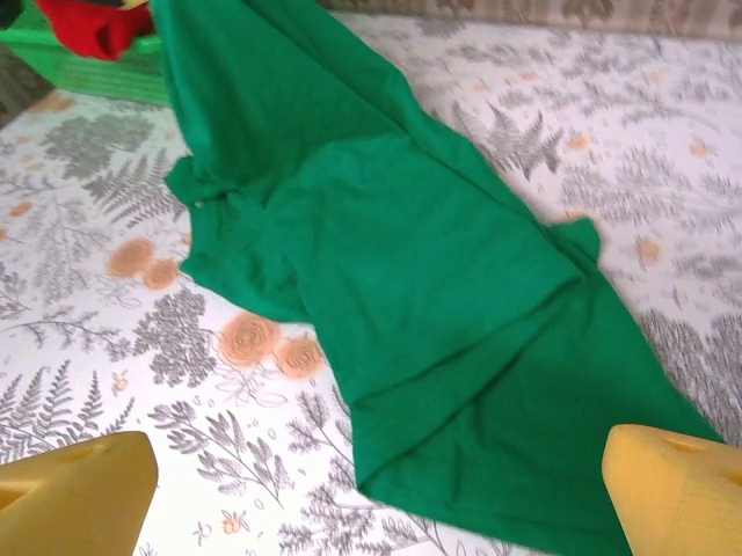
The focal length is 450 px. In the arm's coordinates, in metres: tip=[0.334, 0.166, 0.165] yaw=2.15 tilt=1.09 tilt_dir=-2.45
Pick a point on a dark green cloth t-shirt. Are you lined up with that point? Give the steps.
Dark green cloth t-shirt: at (406, 290)
Going straight down, the gripper lands at: (444, 541)
Gap right in the picture: about -0.007 m
Gap up in the picture: about 0.128 m
Picture right, in the arm's axes = (cos(yaw), sin(yaw)) = (cos(2.15), sin(2.15)) = (-0.547, 0.837)
Picture up, in the arm's axes = (-sin(yaw), cos(yaw)) = (-0.837, -0.547)
Move = gap right * picture right + gap up * picture up = -0.007 * (-0.547, 0.837) + 0.128 * (-0.837, -0.547) = (-0.103, -0.076) m
Goal = tip + move = (0.334, 0.166) + (-0.103, -0.076) = (0.231, 0.090) m
Distance to move = sqrt((-0.103)^2 + (-0.076)^2) = 0.128 m
Lined up (within 0.02 m)? 0.128 >= 0.02, so no
